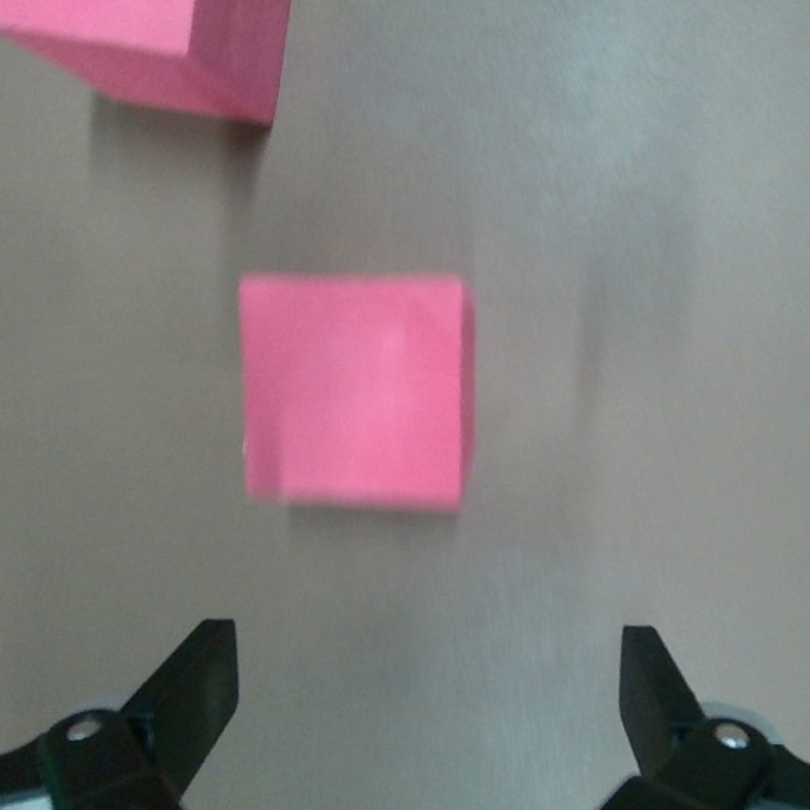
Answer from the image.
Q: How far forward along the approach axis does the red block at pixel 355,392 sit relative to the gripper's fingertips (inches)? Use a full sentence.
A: In the gripper's forward direction, the gap from the tips to the red block at pixel 355,392 measures 0.6 inches.
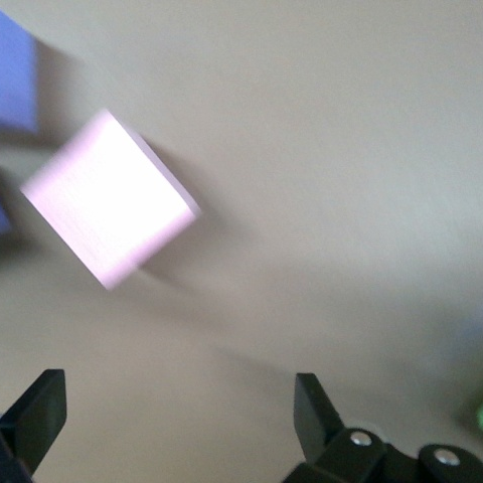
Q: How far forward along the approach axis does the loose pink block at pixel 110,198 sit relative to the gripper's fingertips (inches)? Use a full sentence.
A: In the gripper's forward direction, the gap from the tips to the loose pink block at pixel 110,198 measures 1.3 inches.
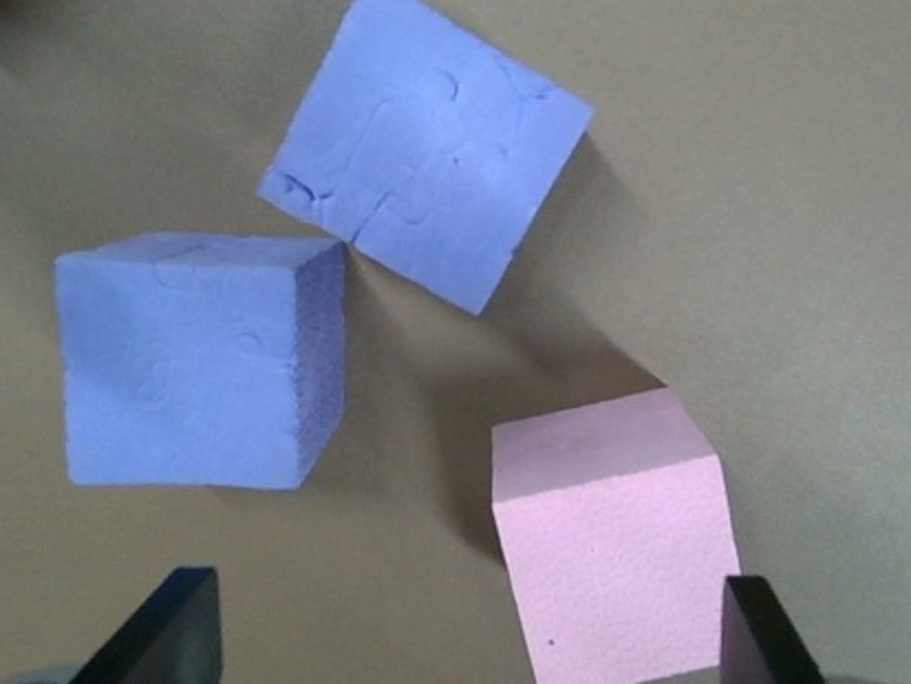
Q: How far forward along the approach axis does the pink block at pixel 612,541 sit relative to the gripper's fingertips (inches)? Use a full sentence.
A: In the gripper's forward direction, the gap from the tips to the pink block at pixel 612,541 measures 2.2 inches.
